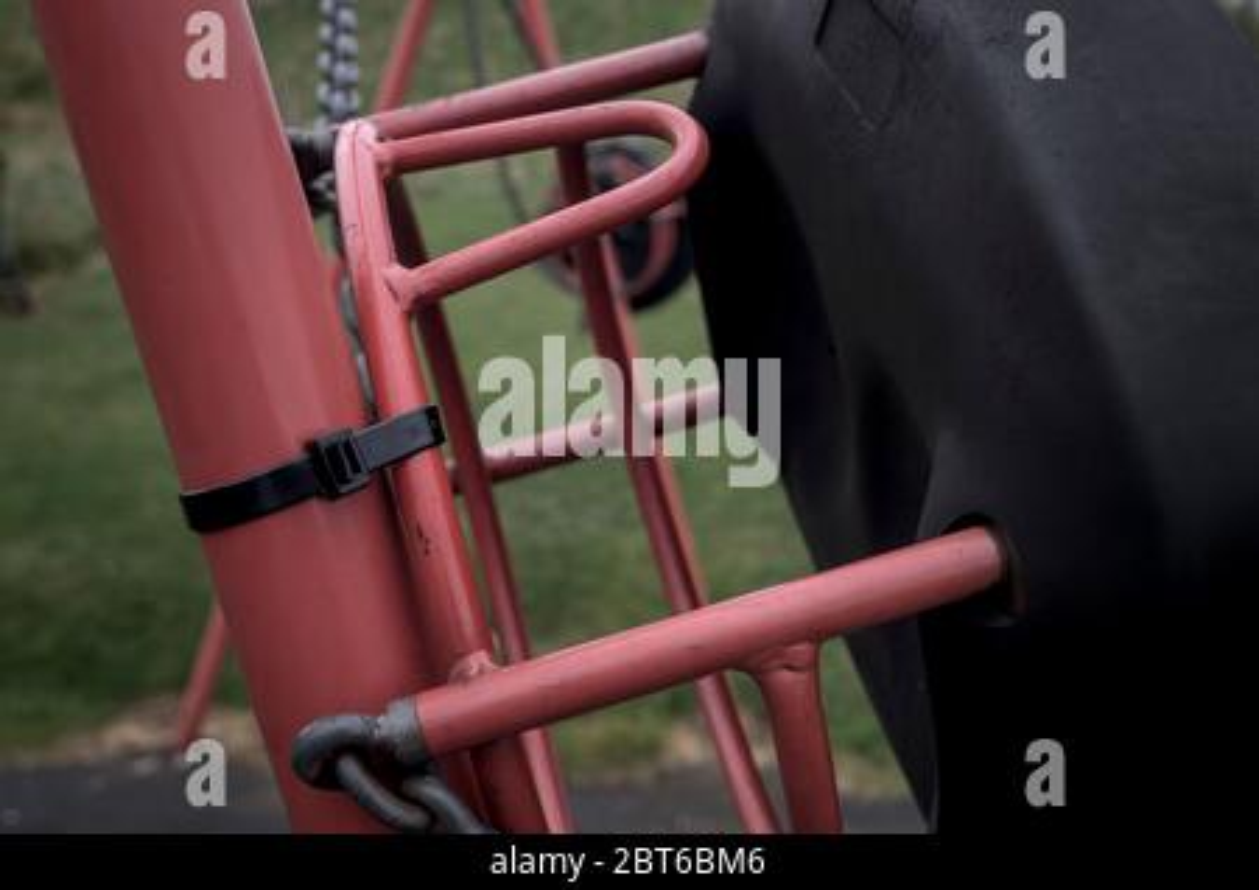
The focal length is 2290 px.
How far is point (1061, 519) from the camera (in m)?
0.93
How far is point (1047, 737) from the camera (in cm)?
96.9
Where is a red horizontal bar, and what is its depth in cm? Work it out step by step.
Pixel: (706, 642)
Edge pixels: (421, 726), (997, 552)
Size in the image = sqrt((997 - 421)^2 + (726 - 552)^2) = 602 px
Actual size: about 24.5 cm
Distance = focal length * actual size / size in the image = 2290 * 24.5 / 602 = 93.2 cm
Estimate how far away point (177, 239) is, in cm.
102.0
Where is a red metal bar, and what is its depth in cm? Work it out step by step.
Pixel: (421, 474)
Edge pixels: (342, 132), (510, 827)
Size in the image = sqrt((510 - 342)^2 + (827 - 132)^2) = 715 px
Actual size: about 31.6 cm
Distance = focal length * actual size / size in the image = 2290 * 31.6 / 715 = 101.2 cm
